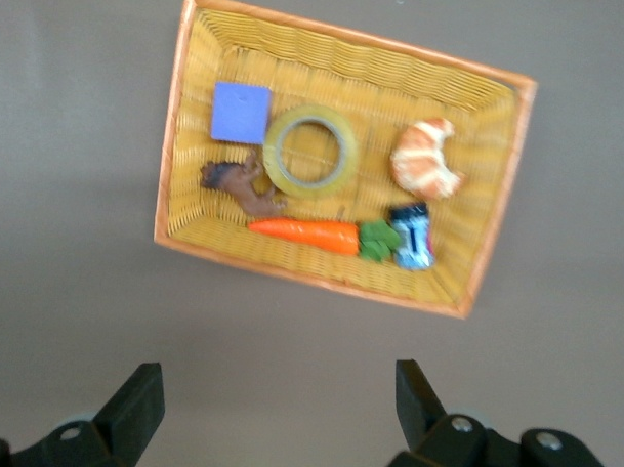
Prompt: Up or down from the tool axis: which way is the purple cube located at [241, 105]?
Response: up

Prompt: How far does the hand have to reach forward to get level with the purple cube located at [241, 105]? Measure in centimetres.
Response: roughly 29.0 centimetres

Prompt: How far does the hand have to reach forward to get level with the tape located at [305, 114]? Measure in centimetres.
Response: roughly 32.4 centimetres

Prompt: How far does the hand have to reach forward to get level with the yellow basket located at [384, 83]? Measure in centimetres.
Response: roughly 33.6 centimetres

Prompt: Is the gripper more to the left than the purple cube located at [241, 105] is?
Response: no

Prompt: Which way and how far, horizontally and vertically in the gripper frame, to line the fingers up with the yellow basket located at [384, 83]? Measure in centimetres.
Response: right by 10.8 centimetres / up by 19.0 centimetres

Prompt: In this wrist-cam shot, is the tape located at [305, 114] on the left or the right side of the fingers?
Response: right

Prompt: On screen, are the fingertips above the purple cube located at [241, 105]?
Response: no

